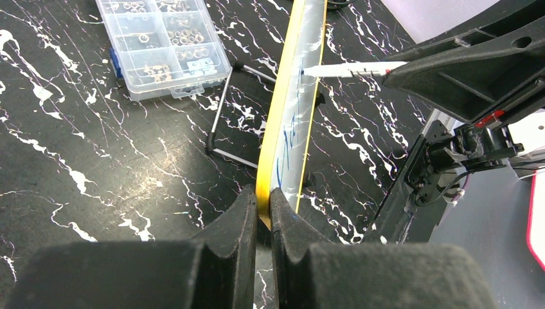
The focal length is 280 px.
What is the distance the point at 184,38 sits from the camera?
355 millimetres

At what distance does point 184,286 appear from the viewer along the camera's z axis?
0.122 feet

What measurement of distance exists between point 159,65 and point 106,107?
84mm

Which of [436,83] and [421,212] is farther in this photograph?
[421,212]

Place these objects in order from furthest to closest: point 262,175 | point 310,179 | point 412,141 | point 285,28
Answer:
point 412,141 > point 285,28 > point 310,179 > point 262,175

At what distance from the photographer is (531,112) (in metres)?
0.197

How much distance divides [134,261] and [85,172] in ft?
1.078

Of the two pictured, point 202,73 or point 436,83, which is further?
point 202,73

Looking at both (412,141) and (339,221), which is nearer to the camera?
(339,221)

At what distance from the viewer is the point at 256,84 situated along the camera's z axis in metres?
0.441

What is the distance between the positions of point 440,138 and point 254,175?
431mm

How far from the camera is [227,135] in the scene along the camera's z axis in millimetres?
395

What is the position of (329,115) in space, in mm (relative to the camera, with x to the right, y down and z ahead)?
(109, -73, 488)

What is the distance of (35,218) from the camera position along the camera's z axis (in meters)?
0.280

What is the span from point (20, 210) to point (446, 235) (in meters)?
0.667

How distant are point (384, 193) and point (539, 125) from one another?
24.7 centimetres

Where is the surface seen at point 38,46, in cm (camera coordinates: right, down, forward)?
(-27.0, -13.1, 32.2)

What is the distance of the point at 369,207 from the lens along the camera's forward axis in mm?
474

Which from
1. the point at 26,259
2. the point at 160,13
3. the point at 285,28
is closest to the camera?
the point at 26,259

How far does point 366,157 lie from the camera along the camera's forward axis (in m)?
0.501

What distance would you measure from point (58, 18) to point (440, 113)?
72.2 cm

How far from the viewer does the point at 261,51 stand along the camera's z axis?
461 millimetres

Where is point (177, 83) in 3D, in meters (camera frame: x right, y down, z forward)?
(-0.108, -0.089, 0.332)
